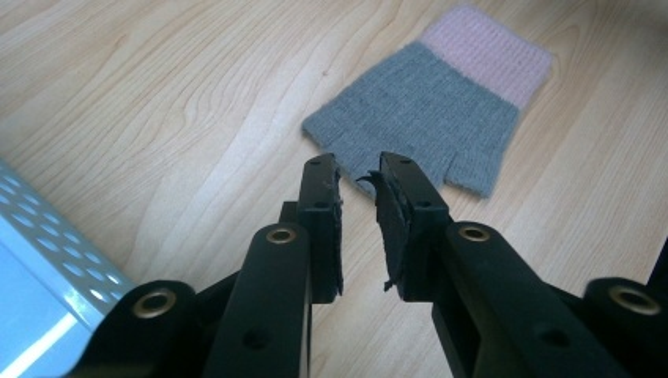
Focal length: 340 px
### how far behind the point at (x=347, y=235), depth-wise, is the point at (x=104, y=48) in millimeters? No need to be exact. Digits only.
30

### Estimate depth: the point at (x=347, y=249). (Unit: millimeters) No need to be exact. Digits only.
191

### does the point at (x=33, y=263) sit closer to the lens than the point at (x=25, y=85) does
yep

### Report the depth value at the point at (x=122, y=68). (Unit: millimeters) No need to be exact. Digits only.
219

### Let me check the distance from the point at (x=347, y=249) to the point at (x=33, y=263). (Unit: millimeters) No need to be exact. Digits only.
133

